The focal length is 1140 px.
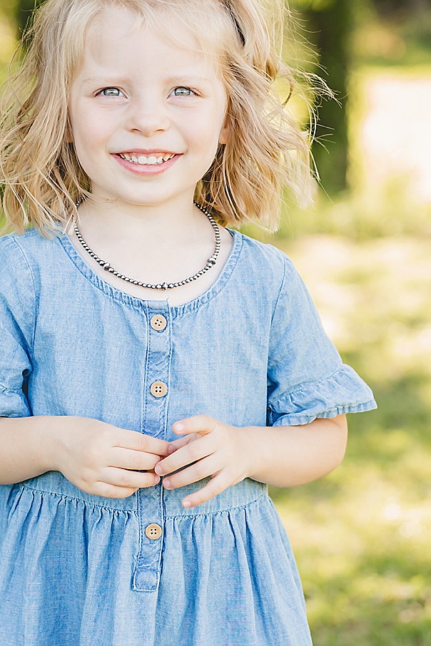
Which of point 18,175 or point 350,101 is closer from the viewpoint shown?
point 18,175

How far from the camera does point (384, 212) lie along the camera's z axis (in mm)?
9183

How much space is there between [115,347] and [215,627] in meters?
0.42

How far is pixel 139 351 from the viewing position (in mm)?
1610

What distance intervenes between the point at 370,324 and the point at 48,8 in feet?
15.9

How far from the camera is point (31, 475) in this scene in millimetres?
1597

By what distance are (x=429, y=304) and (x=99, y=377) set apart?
544cm

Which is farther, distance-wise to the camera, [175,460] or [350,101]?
[350,101]

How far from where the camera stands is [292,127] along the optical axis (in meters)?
1.82

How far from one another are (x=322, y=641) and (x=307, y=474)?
5.02ft

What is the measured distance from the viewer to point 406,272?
302 inches

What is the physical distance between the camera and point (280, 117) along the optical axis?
71.7 inches

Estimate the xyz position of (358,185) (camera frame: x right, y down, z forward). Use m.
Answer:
(1.26, -1.20, 10.49)

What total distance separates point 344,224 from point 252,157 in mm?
7359

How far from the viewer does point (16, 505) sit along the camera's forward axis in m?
1.64

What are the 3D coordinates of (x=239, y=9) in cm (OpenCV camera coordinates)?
(3, -44, 171)

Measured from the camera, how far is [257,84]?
5.75 ft

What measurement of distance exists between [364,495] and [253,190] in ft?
8.13

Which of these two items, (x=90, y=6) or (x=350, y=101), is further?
(x=350, y=101)

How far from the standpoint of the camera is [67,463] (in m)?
1.53

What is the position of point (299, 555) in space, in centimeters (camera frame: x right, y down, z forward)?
(27, 75, 365)
